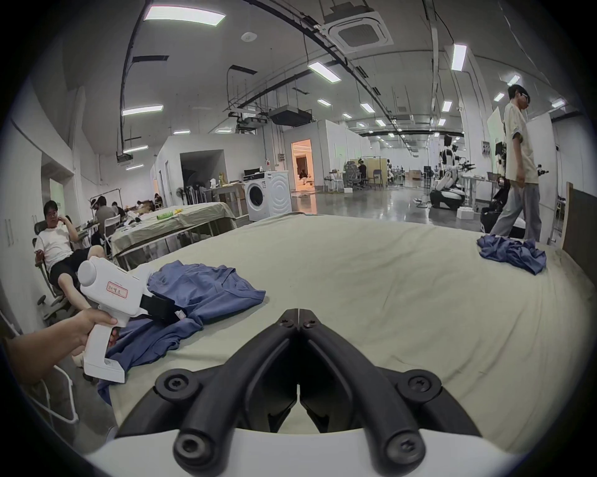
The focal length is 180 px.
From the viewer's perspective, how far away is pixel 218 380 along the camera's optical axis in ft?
0.154

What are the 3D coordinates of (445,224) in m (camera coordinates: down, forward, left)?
(-0.219, 2.079, -2.230)

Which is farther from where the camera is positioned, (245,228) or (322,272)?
(245,228)

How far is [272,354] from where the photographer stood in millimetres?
67

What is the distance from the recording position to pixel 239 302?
1.090 ft

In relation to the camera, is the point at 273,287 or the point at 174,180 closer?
the point at 273,287

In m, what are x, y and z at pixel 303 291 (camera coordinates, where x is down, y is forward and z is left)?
(0.116, 0.382, -0.013)

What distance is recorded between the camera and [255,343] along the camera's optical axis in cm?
7.2

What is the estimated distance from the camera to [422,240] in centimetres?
56.3

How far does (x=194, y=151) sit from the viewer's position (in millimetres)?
5380

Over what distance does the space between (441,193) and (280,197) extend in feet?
10.693

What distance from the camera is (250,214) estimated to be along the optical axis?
10.335ft

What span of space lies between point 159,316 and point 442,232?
97.5 centimetres

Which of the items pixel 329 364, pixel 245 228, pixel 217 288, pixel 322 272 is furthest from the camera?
pixel 245 228

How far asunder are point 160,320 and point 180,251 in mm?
587

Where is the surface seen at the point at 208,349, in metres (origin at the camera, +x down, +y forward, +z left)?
(0.185, 0.234, 0.149)

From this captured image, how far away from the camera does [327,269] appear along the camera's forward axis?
0.461 m

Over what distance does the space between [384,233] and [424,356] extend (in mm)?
566

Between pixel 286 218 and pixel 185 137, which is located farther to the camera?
pixel 185 137

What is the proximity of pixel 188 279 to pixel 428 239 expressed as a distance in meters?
0.828

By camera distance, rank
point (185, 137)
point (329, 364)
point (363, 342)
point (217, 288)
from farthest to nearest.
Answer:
point (185, 137) > point (217, 288) > point (363, 342) > point (329, 364)

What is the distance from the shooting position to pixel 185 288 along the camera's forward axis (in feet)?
1.286

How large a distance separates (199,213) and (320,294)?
4.996ft
